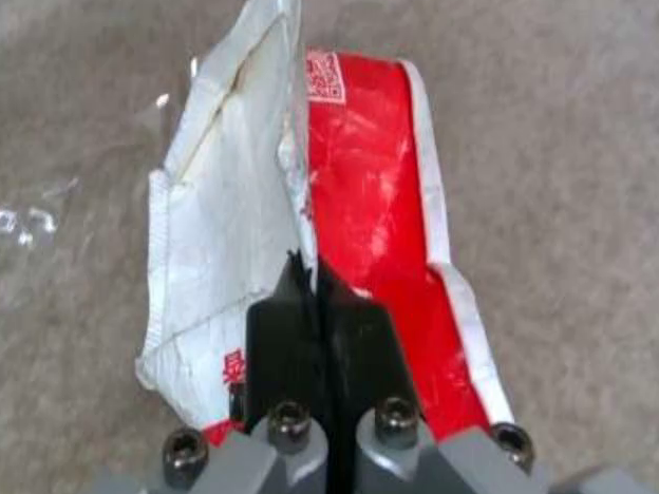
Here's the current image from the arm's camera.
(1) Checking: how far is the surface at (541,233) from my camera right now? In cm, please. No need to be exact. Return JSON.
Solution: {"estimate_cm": 20}
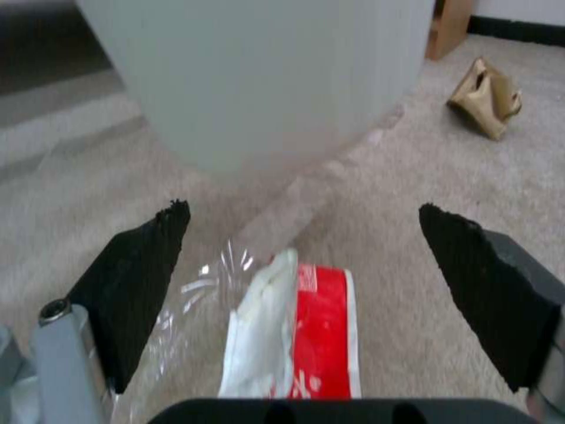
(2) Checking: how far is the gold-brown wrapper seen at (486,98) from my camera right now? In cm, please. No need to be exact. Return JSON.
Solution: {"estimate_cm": 47}
